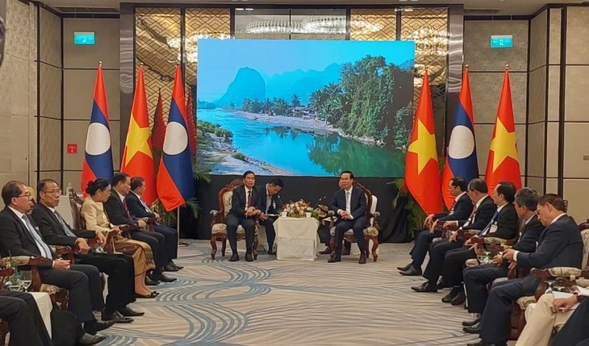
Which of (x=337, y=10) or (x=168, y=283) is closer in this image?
(x=168, y=283)

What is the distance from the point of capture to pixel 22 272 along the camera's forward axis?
194 inches

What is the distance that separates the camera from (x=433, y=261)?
23.9 ft

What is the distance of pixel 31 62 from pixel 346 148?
5173mm

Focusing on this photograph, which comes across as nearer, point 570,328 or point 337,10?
point 570,328

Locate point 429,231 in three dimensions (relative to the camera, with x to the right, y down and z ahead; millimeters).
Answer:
(1601, 688, 8172)

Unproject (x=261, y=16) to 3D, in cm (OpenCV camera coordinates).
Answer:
(-55, -257, 1134)

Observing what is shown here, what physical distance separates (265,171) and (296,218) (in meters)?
2.29

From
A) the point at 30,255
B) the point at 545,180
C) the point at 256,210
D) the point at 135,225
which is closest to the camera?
the point at 30,255

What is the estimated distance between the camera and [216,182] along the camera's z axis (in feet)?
36.7

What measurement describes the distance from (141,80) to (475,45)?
572cm

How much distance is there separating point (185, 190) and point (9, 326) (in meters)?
5.74

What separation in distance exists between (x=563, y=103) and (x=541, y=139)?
2.14 feet

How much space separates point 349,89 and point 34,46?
16.6 ft

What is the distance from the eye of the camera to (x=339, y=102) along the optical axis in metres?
11.3

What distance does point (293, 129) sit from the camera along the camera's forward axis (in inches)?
444

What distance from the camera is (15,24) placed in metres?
10.3

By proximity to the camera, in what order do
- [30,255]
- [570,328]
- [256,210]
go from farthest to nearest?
[256,210] → [30,255] → [570,328]

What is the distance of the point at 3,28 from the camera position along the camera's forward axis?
266 centimetres

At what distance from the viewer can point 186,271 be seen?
836 cm

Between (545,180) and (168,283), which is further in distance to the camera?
(545,180)

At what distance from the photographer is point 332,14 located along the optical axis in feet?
37.0

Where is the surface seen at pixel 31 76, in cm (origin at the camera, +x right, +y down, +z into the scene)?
(-413, -152, 1084)
